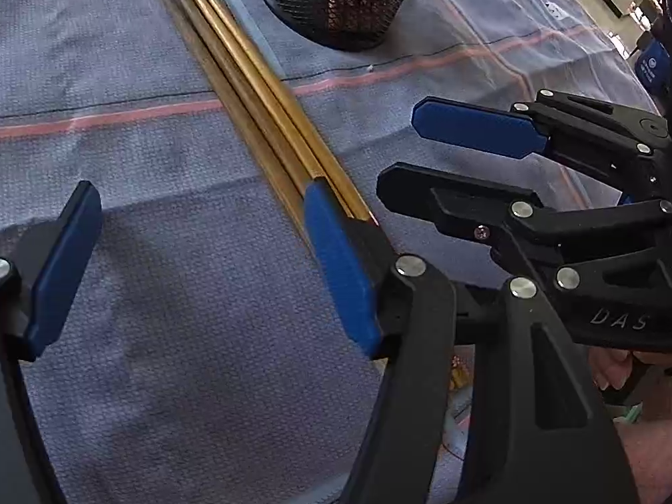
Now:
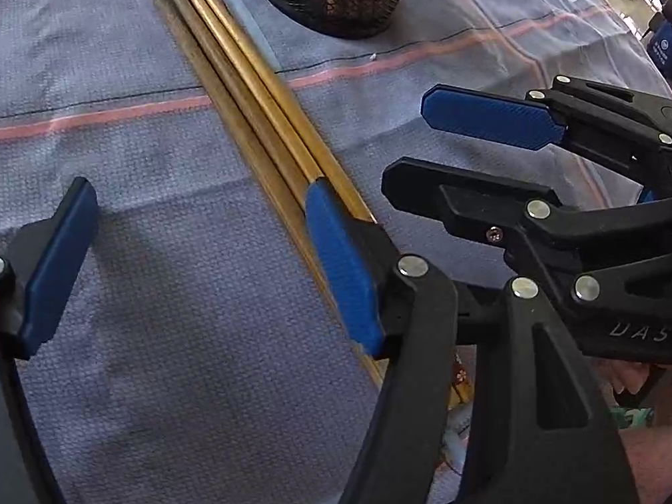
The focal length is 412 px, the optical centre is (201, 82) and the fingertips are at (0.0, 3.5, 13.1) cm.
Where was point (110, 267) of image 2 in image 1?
[129, 256]
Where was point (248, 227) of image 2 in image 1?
[257, 221]
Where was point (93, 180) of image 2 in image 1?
[113, 175]
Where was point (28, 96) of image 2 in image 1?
[49, 95]
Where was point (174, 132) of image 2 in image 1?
[188, 132]
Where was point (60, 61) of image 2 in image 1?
[79, 63]
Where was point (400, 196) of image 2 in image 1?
[393, 199]
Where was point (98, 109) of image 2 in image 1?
[116, 109]
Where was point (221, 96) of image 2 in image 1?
[231, 99]
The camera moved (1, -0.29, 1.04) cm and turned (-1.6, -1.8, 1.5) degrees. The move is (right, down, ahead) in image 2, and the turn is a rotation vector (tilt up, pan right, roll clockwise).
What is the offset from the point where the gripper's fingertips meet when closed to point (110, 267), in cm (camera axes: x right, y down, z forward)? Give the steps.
Same point in image 1: (129, 256)
Lens distortion: too large to triangulate
Estimated depth ~ 11.1 cm
Right of the camera ~ -2.7 cm
Down from the camera ~ 5.5 cm
Offset = (right, down, depth) - fingertips = (-2.7, 5.5, 11.1) - (0.0, 3.5, 13.1) = (-2.7, 2.0, -2.0) cm
If I closed now, would that point be between the fingertips? maybe
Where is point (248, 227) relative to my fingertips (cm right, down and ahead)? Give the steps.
Same point in image 1: (257, 221)
Lens distortion: small
Without the rotation = (257, 221) rotated by (1.6, 1.8, -1.5) degrees = (273, 207)
Disparity in x = 273 - 248 = 25 px
Pixels from centre = 273 - 201 = 72 px
Depth = (focal length * move right - pixels from centre * move ahead) / disparity = (412 * 1 - 72 * 1.04) / 25 = (412 - 74.88) / 25 = 337.12 / 25 = 13.5 cm
Right of the camera ~ 1.6 cm
Down from the camera ~ 5.0 cm
Offset = (right, down, depth) - fingertips = (1.6, 5.0, 13.5) - (0.0, 3.5, 13.1) = (1.6, 1.5, 0.4) cm
If I closed now, would that point be between the fingertips? maybe
